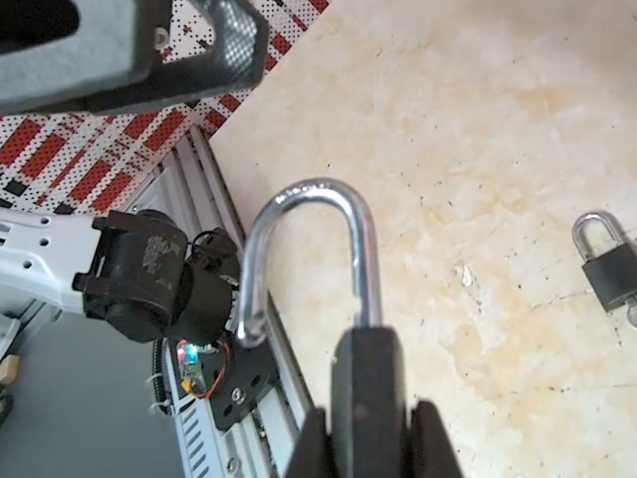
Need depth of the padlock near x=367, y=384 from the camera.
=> 0.085 meters
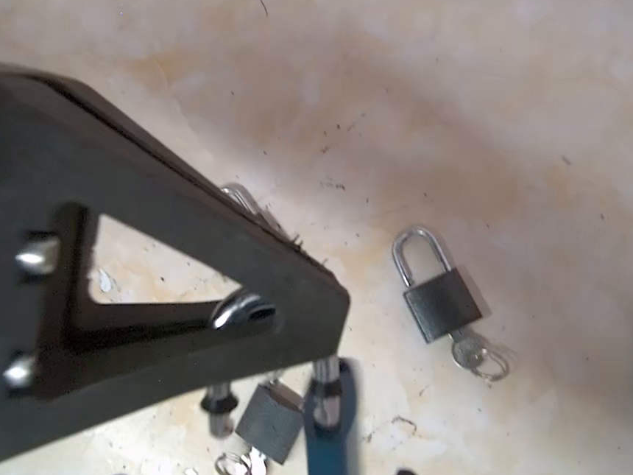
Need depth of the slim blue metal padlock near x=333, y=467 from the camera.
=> 0.117 meters
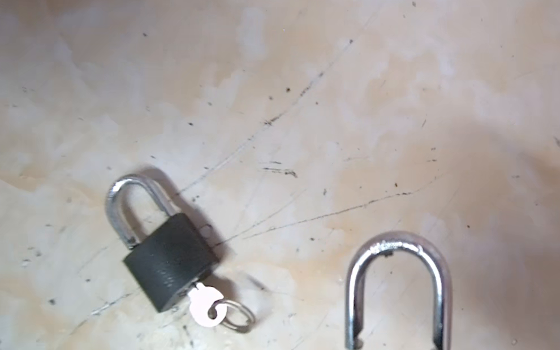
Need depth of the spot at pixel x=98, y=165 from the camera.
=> 0.217 meters
